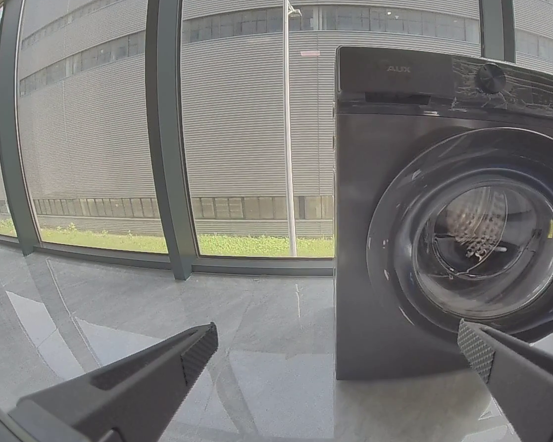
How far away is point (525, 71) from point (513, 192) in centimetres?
25.6

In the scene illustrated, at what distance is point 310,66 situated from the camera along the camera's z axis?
94.3cm

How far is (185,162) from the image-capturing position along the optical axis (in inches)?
47.64

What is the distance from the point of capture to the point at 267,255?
1303 mm

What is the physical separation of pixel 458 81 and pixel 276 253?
107.8cm

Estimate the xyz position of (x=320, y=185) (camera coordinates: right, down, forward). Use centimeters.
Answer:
(19.3, -15.8, 112.2)

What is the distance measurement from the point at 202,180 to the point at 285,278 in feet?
2.002

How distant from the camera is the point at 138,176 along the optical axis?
1.282 metres

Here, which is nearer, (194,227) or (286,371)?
(286,371)

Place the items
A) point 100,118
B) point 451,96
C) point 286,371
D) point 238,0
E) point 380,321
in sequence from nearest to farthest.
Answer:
point 451,96
point 380,321
point 286,371
point 238,0
point 100,118

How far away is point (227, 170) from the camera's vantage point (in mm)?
1185

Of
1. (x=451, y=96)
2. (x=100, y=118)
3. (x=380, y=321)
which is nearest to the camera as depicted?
(x=451, y=96)

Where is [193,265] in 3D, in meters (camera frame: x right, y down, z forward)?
(-0.430, 0.227, 1.329)

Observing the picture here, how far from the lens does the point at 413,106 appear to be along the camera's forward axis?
1.228 feet

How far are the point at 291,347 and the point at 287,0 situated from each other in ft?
4.347

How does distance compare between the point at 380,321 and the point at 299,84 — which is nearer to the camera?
the point at 380,321

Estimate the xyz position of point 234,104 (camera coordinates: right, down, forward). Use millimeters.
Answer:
(-196, -505, 1072)

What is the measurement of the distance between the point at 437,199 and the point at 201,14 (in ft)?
4.029

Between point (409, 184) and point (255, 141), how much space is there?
2.687 feet

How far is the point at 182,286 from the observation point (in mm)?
1222

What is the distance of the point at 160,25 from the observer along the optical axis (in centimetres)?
87.8

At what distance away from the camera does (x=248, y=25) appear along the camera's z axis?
3.065 feet
